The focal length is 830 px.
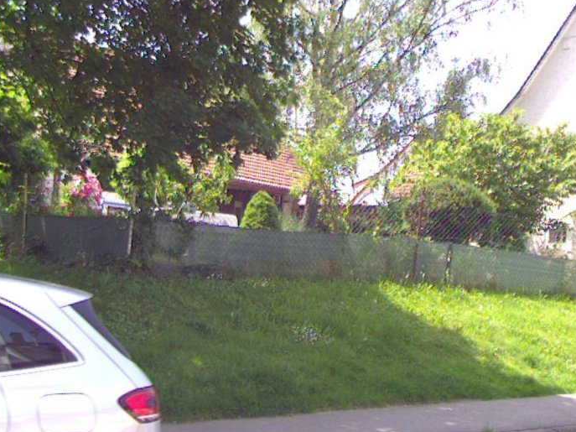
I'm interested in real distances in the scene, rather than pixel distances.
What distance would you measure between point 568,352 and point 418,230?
12.7ft

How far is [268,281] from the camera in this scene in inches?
470

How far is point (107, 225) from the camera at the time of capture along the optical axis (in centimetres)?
1187

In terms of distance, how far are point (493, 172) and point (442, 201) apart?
3597 millimetres

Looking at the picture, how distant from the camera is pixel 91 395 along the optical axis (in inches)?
133

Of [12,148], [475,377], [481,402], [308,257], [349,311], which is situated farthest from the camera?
[12,148]

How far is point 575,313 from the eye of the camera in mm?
14055

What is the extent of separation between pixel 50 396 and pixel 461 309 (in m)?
10.1

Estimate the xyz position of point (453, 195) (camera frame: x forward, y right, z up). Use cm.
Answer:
(1740, 329, 36)

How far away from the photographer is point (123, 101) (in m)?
13.0

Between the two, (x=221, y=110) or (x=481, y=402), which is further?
(x=221, y=110)

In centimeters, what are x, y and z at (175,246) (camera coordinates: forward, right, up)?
(1188, -165, -42)

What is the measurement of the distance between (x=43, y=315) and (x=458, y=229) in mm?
14612

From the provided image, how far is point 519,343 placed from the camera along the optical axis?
484 inches

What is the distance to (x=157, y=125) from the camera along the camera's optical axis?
1102cm

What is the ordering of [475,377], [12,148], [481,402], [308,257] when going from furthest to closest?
[12,148]
[308,257]
[475,377]
[481,402]

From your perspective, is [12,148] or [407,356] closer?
[407,356]

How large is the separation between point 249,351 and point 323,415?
1.50m

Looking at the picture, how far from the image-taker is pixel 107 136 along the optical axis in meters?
13.7

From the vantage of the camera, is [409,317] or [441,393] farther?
[409,317]

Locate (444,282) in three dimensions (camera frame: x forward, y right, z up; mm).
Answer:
(13853, 2517, -1050)

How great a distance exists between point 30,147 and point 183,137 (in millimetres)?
7745

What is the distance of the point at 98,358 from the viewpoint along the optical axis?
3536 millimetres
